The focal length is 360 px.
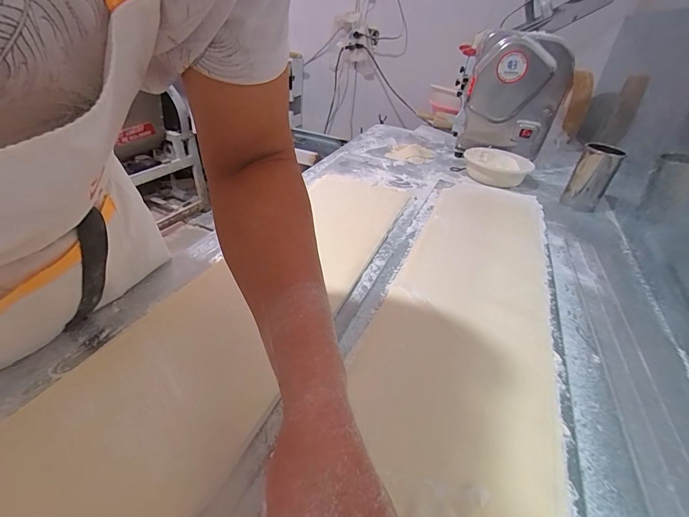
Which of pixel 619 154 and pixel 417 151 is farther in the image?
pixel 417 151

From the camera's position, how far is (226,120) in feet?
0.97

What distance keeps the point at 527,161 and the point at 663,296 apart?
0.55 m

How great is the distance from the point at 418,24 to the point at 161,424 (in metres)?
1.78

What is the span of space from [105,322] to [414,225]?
546 mm

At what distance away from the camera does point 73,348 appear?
441mm

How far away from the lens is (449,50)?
58.38 inches

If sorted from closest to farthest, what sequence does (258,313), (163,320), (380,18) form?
1. (258,313)
2. (163,320)
3. (380,18)

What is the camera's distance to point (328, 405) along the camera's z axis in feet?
0.69

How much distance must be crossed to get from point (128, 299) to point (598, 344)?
0.70 meters

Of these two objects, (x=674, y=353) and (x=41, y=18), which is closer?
(x=41, y=18)

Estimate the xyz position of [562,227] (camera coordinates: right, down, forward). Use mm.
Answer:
(527, -76, 856)

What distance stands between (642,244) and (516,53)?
1.821ft

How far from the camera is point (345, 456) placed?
0.641 ft

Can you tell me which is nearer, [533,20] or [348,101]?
[533,20]

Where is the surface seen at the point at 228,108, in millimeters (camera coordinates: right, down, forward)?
(-94, -121, 287)

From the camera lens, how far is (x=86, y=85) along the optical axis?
0.656 feet

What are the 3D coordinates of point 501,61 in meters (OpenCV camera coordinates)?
(0.420, -0.527, 0.952)

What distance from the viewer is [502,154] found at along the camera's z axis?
110.4 centimetres

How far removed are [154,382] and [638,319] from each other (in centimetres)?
73.4

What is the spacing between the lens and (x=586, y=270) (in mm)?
697

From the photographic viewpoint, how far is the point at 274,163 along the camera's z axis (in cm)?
33.2

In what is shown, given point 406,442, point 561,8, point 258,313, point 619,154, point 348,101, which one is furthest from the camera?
point 348,101
